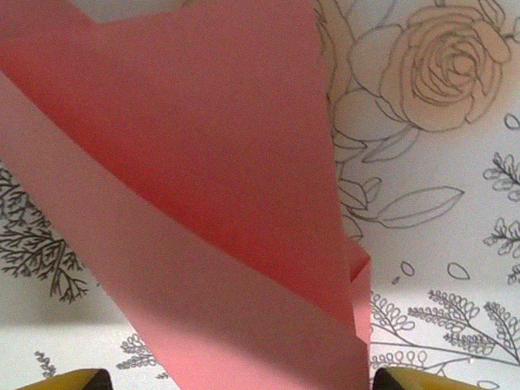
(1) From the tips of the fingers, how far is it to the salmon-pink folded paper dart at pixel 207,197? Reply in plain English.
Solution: Looks like 40 mm.
